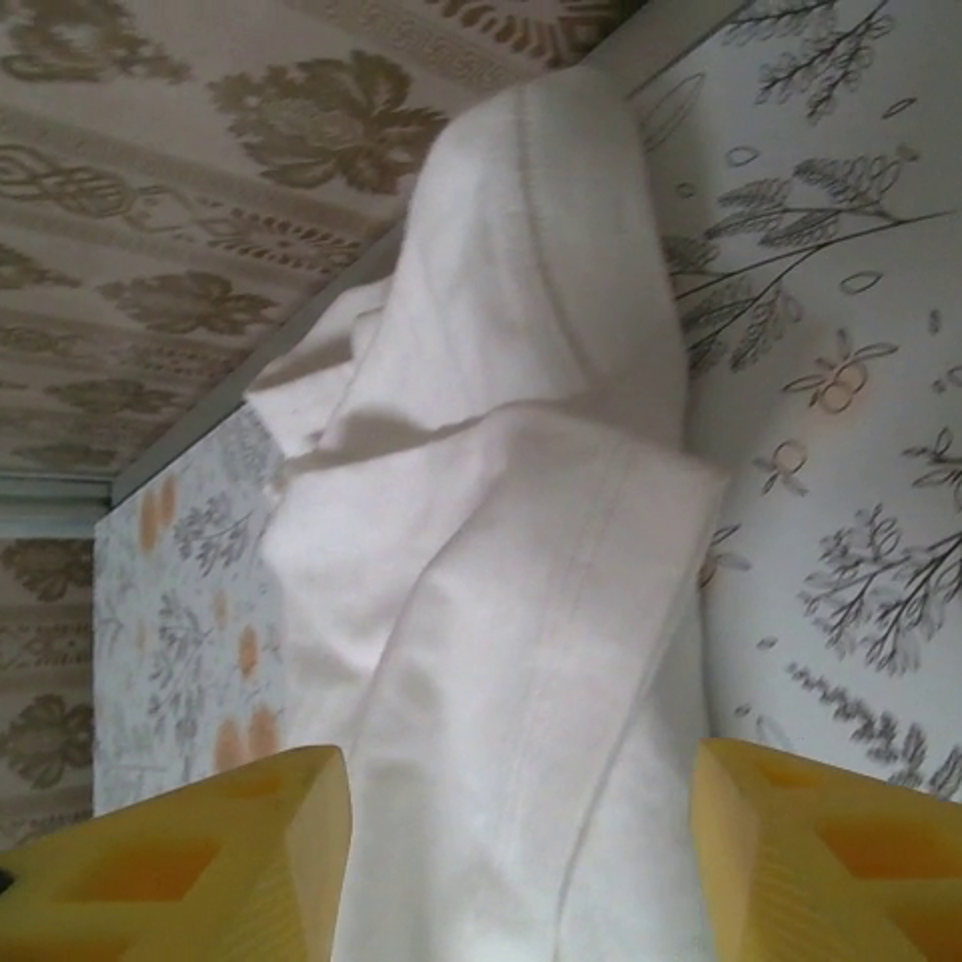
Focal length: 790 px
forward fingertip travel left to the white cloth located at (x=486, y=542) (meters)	0.056
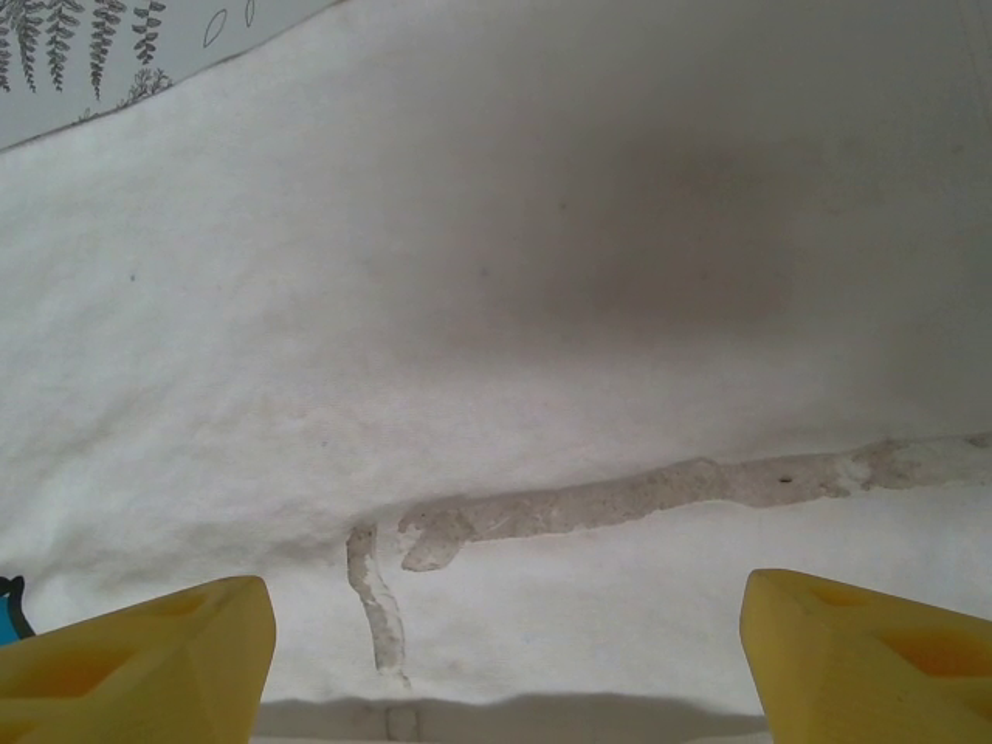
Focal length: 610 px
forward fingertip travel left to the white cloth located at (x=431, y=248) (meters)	0.092
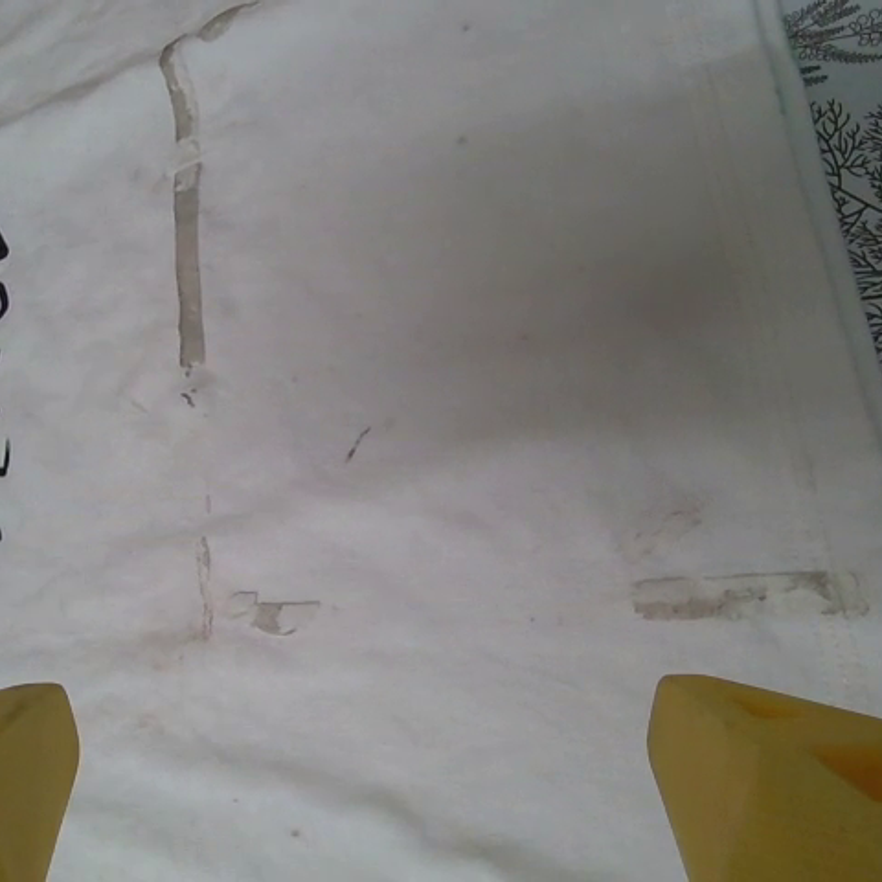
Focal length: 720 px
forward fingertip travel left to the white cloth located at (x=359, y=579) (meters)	0.100
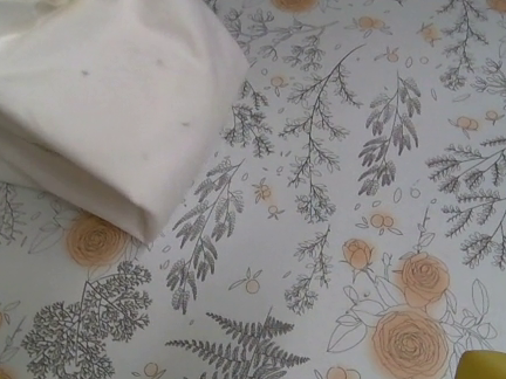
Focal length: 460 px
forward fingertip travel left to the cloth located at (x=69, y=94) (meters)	0.164
